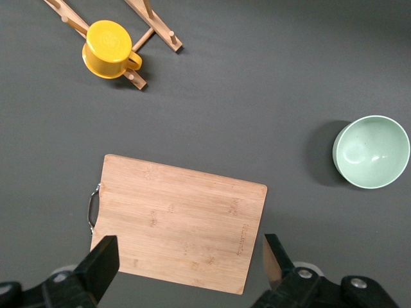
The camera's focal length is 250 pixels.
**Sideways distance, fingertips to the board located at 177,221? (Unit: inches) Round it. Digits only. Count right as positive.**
-2

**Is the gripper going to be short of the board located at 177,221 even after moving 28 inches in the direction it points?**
no

